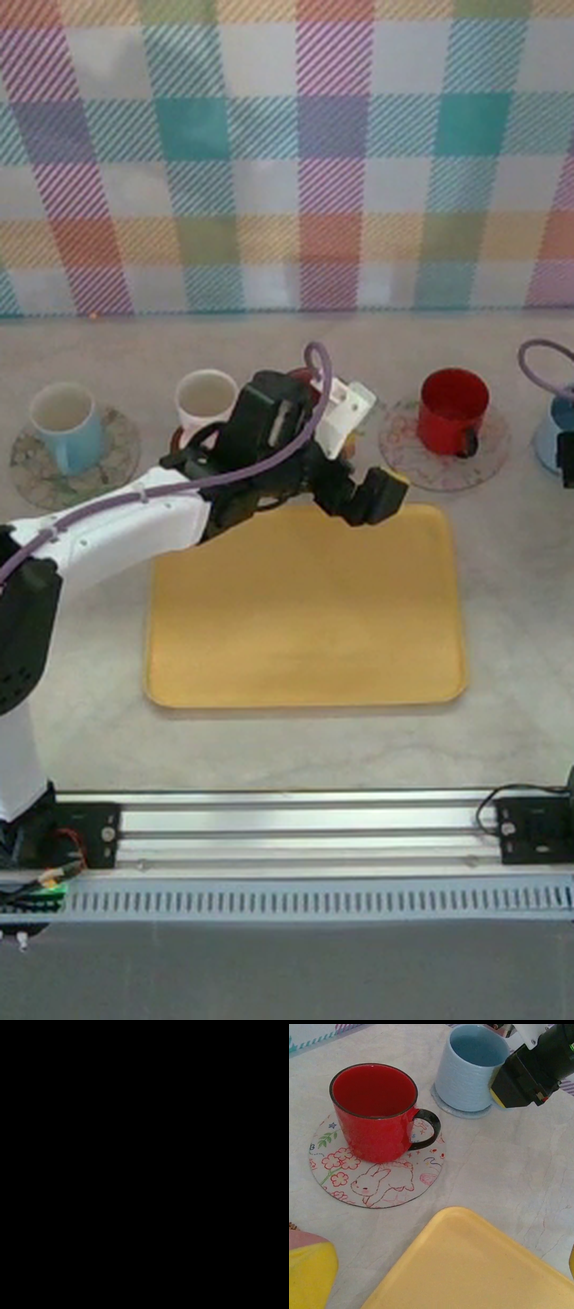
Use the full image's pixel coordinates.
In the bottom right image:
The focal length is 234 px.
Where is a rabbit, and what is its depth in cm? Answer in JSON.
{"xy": [384, 1187], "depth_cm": 27.9}
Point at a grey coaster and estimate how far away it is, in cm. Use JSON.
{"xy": [454, 1112], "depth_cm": 37.2}
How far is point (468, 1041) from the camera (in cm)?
34.7
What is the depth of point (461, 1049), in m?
0.35
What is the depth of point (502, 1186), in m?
0.32
